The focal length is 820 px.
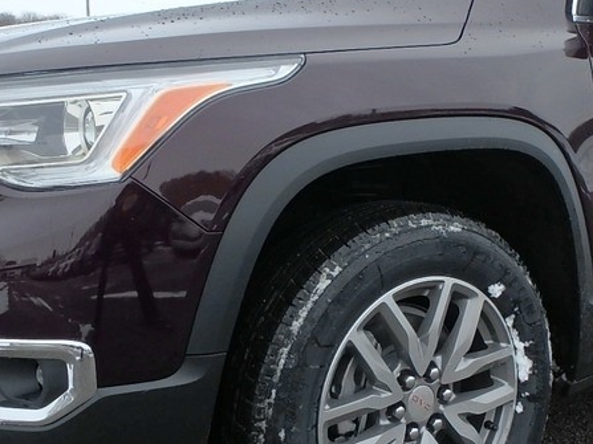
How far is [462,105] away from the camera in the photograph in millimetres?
1661

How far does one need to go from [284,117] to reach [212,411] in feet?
1.79

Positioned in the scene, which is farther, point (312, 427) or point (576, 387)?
point (576, 387)

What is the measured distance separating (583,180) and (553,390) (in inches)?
21.9

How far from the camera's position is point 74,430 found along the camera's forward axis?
1421 mm

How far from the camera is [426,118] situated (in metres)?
1.63

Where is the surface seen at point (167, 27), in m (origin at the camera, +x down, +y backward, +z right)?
(-0.37, -1.58, -0.24)

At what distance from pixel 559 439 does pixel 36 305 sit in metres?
1.62

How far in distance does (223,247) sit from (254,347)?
0.21 m

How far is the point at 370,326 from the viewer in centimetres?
165

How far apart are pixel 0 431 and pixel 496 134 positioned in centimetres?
109

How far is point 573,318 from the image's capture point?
190cm

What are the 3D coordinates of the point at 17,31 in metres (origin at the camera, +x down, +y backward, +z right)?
(-0.40, -1.75, -0.57)

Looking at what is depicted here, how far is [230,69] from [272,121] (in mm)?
119

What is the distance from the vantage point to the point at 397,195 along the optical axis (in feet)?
6.27

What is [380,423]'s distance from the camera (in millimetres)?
1642

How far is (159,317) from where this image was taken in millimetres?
1427

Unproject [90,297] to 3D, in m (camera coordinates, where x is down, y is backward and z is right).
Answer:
(0.12, -1.39, -0.33)

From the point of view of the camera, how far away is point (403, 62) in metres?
1.63

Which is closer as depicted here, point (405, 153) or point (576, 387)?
point (405, 153)

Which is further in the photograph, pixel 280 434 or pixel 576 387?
pixel 576 387
